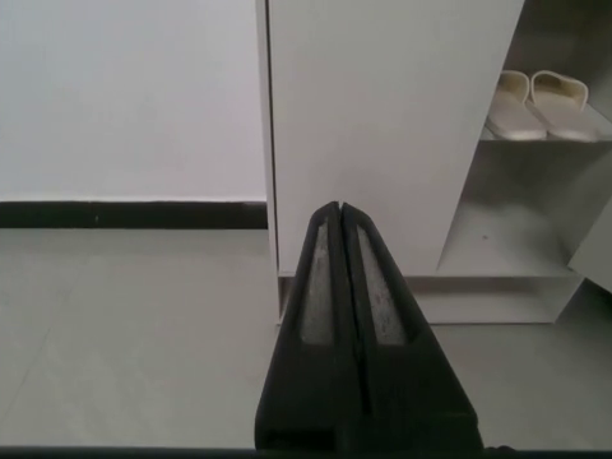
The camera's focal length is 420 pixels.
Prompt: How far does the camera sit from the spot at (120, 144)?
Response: Estimated at 756 millimeters.

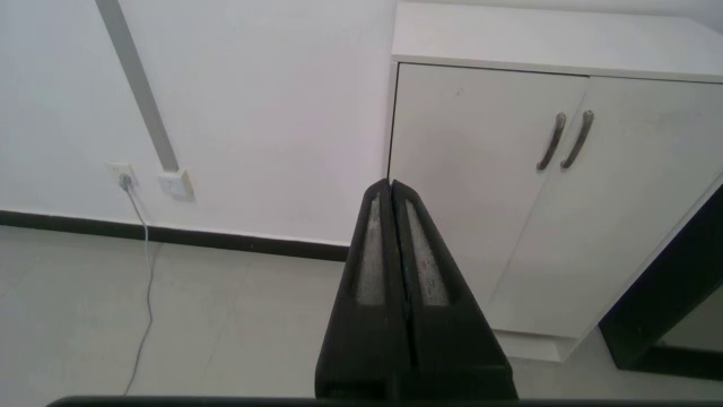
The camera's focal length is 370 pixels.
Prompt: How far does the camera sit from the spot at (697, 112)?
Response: Estimated at 462 millimeters.

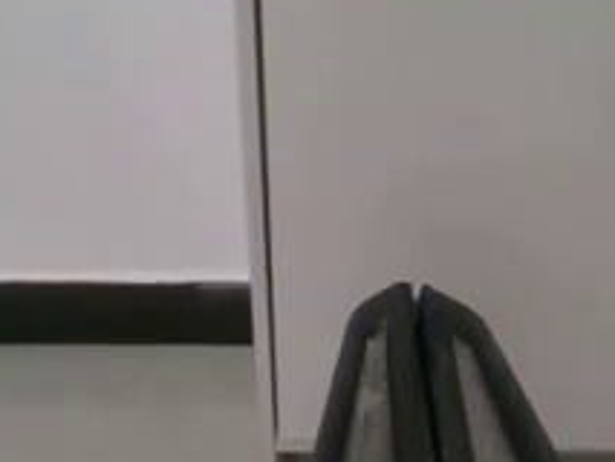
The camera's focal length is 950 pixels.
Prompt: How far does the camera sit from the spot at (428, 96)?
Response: Estimated at 449 millimeters.

